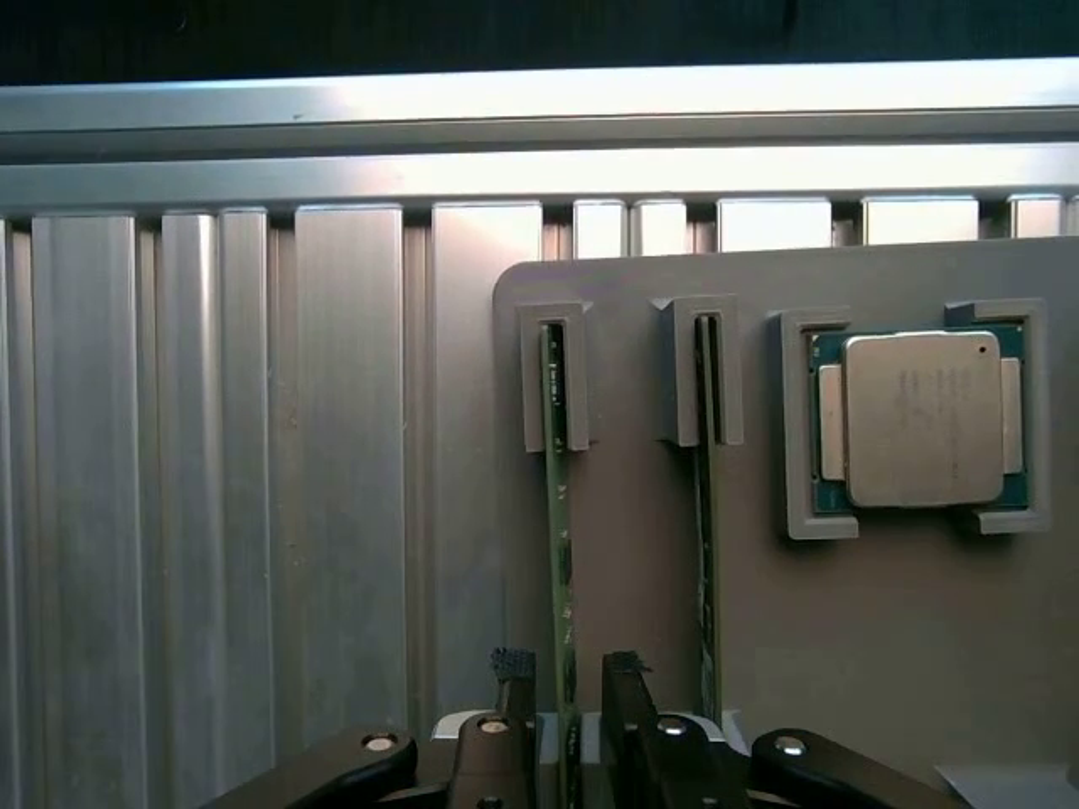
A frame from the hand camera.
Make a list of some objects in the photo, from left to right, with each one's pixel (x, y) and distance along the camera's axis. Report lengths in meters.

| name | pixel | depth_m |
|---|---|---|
| green RAM stick | [552, 336] | 0.158 |
| green RAM stick | [707, 354] | 0.153 |
| silver CPU processor | [911, 420] | 0.162 |
| gray plastic tray | [916, 642] | 0.177 |

